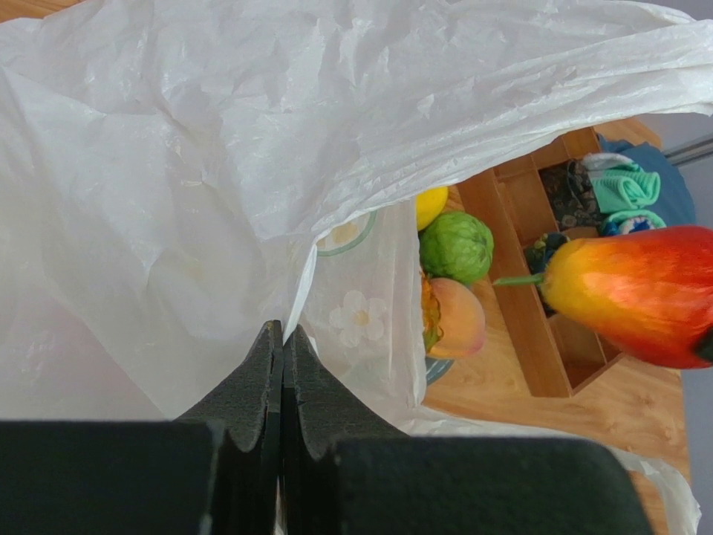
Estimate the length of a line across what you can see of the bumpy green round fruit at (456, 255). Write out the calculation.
Real size ~ 6.5 cm
Edges: (456, 212), (456, 280)
Size in the image = 280 - 212 = 68 px
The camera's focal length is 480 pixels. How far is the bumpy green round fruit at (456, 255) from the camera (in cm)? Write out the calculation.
Distance = focal length * real size / size in the image = 480 * 6.5 / 68 = 45.9 cm
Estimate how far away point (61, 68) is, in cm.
21.7
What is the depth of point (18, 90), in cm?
21.5
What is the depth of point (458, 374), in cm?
51.7
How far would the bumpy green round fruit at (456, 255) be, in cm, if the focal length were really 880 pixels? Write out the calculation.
Distance = focal length * real size / size in the image = 880 * 6.5 / 68 = 84.1 cm
